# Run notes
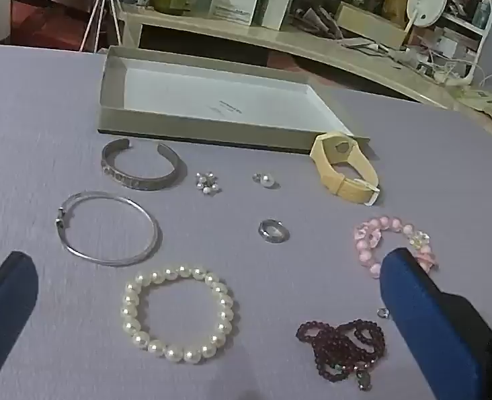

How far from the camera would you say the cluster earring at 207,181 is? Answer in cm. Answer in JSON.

{"value_cm": 34.9}

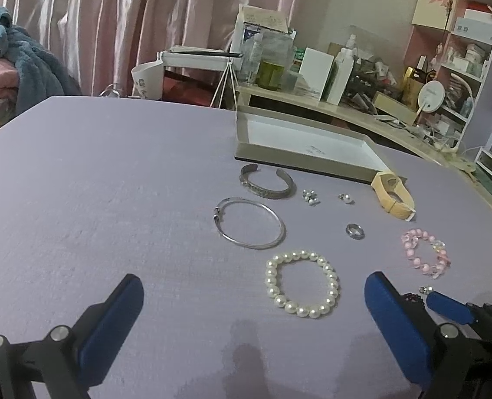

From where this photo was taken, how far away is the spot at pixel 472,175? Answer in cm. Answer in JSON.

{"value_cm": 72.8}

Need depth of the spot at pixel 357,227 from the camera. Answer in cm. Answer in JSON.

{"value_cm": 29.3}

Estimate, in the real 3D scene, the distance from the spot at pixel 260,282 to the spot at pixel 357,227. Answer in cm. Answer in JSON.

{"value_cm": 15.0}

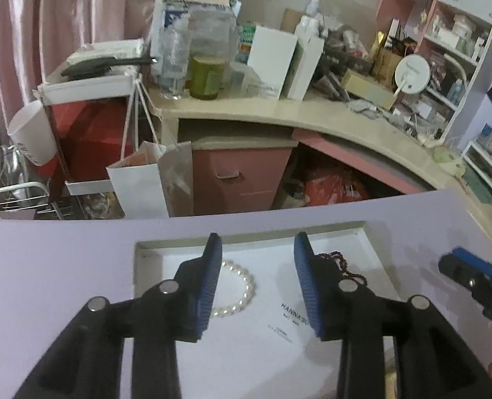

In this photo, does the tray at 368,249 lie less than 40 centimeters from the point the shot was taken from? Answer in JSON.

{"value": true}

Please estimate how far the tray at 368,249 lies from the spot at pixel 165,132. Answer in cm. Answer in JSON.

{"value_cm": 45.3}

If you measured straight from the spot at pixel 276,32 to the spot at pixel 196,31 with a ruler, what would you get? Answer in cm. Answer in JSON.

{"value_cm": 19.7}

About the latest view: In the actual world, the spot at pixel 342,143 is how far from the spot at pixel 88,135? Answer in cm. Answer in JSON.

{"value_cm": 66.2}

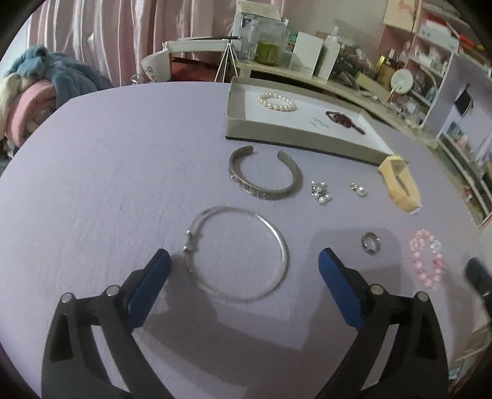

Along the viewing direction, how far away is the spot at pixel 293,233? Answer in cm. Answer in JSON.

{"value_cm": 14.3}

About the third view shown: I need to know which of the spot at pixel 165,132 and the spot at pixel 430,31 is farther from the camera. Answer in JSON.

{"value": "spot at pixel 430,31"}

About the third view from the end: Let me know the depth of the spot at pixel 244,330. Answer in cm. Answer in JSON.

{"value_cm": 17.0}

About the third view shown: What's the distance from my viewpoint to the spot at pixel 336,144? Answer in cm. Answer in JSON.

{"value_cm": 65.0}

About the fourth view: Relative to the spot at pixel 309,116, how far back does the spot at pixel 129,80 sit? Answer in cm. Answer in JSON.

{"value_cm": 44.4}

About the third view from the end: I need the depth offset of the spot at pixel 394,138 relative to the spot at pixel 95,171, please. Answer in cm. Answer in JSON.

{"value_cm": 54.5}

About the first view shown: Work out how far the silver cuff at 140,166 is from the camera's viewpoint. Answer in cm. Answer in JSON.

{"value_cm": 34.4}

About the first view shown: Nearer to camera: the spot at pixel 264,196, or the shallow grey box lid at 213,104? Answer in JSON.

{"value": "spot at pixel 264,196"}

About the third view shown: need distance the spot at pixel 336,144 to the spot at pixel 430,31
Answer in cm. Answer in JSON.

{"value_cm": 67.6}

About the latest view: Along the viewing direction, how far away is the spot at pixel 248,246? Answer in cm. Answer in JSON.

{"value_cm": 13.1}

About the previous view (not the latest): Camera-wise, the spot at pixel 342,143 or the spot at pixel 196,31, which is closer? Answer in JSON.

{"value": "spot at pixel 196,31"}

